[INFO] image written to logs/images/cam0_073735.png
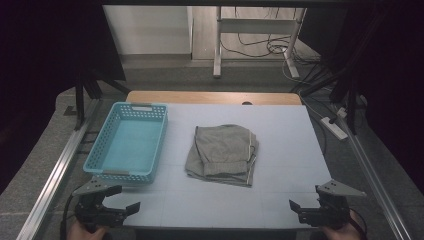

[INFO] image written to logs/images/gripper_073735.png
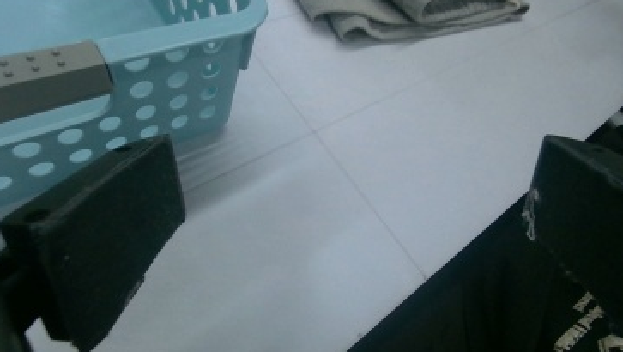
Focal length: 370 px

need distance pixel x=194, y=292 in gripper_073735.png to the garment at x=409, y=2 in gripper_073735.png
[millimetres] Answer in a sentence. Taking depth into account, pixel x=194, y=292 in gripper_073735.png and the garment at x=409, y=2 in gripper_073735.png are 248 millimetres apart.
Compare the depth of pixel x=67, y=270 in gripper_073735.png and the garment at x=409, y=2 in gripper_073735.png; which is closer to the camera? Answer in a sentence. Depth-wise, of pixel x=67, y=270 in gripper_073735.png and the garment at x=409, y=2 in gripper_073735.png, the nearer is pixel x=67, y=270 in gripper_073735.png.
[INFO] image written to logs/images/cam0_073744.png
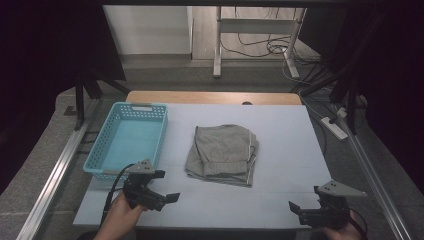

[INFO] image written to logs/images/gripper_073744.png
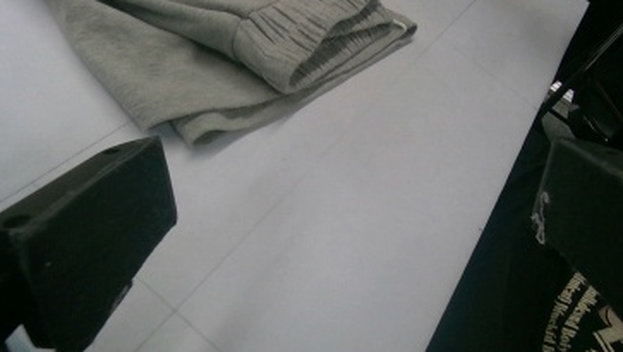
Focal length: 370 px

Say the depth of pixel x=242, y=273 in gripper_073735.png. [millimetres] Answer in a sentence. Pixel x=242, y=273 in gripper_073735.png lies at roughly 178 millimetres from the camera.
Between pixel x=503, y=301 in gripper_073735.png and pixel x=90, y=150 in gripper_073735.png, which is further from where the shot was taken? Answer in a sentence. Of pixel x=90, y=150 in gripper_073735.png and pixel x=503, y=301 in gripper_073735.png, the one sitting further away is pixel x=503, y=301 in gripper_073735.png.
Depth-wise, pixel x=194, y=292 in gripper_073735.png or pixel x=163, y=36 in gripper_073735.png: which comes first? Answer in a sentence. Out of pixel x=194, y=292 in gripper_073735.png and pixel x=163, y=36 in gripper_073735.png, closest to the camera is pixel x=163, y=36 in gripper_073735.png.
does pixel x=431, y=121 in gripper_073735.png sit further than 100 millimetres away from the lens Yep.
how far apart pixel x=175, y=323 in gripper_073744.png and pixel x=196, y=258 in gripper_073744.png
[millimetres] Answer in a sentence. The straight-line distance between pixel x=175, y=323 in gripper_073744.png and pixel x=196, y=258 in gripper_073744.png is 31 millimetres.
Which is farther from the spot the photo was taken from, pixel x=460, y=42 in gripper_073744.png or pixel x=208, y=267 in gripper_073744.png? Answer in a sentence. Depth comparison of pixel x=460, y=42 in gripper_073744.png and pixel x=208, y=267 in gripper_073744.png: the farther is pixel x=460, y=42 in gripper_073744.png.
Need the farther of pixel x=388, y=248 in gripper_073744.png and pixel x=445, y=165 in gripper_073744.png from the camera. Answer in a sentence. As for pixel x=388, y=248 in gripper_073744.png and pixel x=445, y=165 in gripper_073744.png, the farther away is pixel x=445, y=165 in gripper_073744.png.
